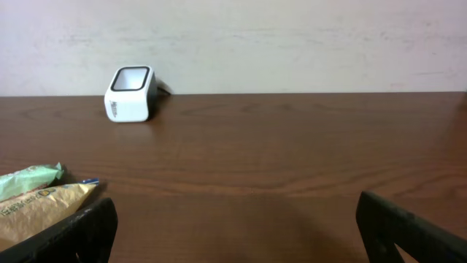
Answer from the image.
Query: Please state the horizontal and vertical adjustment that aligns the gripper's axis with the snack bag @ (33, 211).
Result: Aligning the claw with the snack bag @ (33, 211) in the tool frame takes 0.213 m to the left and 0.112 m down.
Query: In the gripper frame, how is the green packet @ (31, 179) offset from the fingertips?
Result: It's 0.260 m to the left, 0.113 m down and 0.177 m forward.
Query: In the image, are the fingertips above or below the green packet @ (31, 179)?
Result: In the image, the fingertips are below the green packet @ (31, 179).
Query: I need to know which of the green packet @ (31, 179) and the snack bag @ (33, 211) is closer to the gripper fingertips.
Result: The snack bag sits closer.
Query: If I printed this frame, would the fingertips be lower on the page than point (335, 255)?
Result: No.
